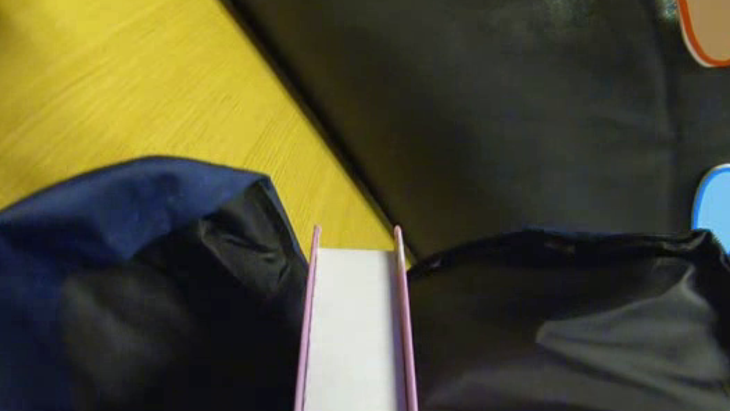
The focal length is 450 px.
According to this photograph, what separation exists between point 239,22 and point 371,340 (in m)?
0.314

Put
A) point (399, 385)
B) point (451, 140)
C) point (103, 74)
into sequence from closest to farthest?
point (399, 385)
point (103, 74)
point (451, 140)

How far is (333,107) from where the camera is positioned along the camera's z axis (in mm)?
376

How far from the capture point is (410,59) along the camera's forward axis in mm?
316

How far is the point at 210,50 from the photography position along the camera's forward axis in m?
0.298

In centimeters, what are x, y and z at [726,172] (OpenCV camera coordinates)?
(33.1, -4.6, 30.9)

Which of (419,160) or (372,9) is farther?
(419,160)

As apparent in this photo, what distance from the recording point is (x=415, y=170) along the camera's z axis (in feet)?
1.341

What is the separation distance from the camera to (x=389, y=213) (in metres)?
0.476

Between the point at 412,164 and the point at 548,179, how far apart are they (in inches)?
4.92

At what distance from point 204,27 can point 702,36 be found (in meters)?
0.363

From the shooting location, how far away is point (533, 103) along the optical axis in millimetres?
319

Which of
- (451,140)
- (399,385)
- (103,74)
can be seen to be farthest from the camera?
(451,140)

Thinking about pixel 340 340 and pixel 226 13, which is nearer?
pixel 340 340

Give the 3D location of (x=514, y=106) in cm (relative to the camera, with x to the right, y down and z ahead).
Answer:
(11.5, -9.0, 32.6)

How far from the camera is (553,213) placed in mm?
402

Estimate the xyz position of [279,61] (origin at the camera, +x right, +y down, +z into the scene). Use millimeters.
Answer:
(-72, -140, 355)

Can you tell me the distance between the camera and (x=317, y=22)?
30.9 cm

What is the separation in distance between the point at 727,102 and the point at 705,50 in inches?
2.31

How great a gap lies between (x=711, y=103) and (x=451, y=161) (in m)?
0.238

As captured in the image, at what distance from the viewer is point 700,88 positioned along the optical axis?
0.260m

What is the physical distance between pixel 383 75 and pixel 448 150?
3.74 inches

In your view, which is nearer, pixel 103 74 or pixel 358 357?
pixel 358 357
